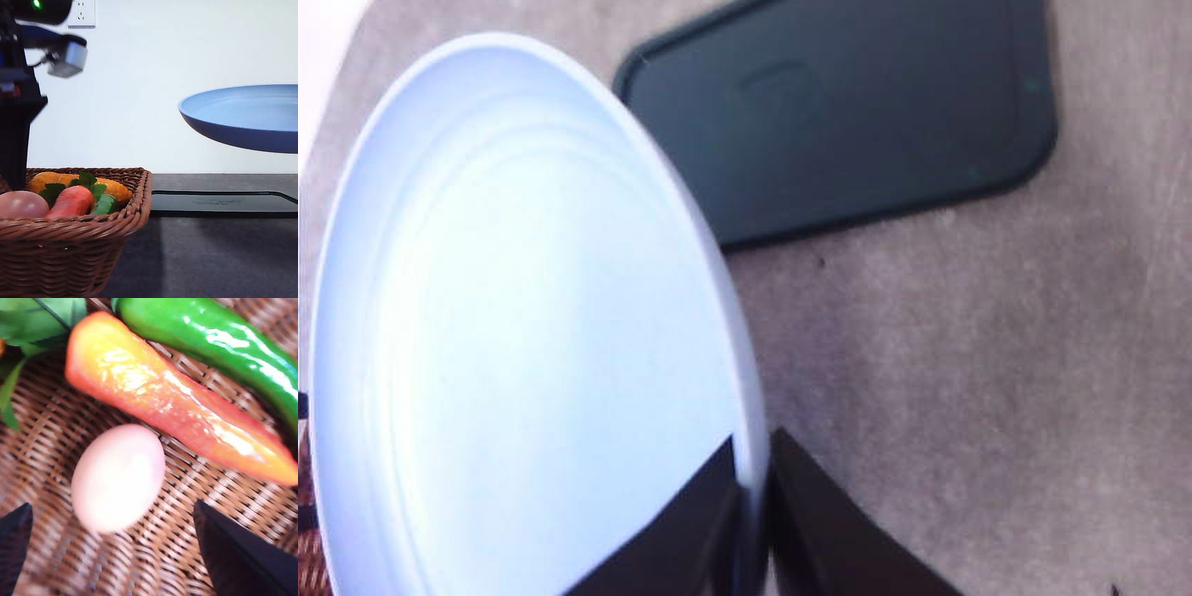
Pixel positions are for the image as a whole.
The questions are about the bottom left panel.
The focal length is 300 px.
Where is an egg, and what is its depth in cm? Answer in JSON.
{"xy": [118, 479], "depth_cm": 14.4}
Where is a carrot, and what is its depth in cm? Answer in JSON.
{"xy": [175, 407], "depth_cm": 14.1}
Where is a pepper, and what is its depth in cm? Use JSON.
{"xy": [229, 351], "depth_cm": 13.7}
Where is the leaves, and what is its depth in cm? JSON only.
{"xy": [33, 311], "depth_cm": 13.6}
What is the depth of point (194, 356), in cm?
14.9
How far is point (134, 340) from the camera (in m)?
0.134
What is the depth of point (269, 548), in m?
0.086
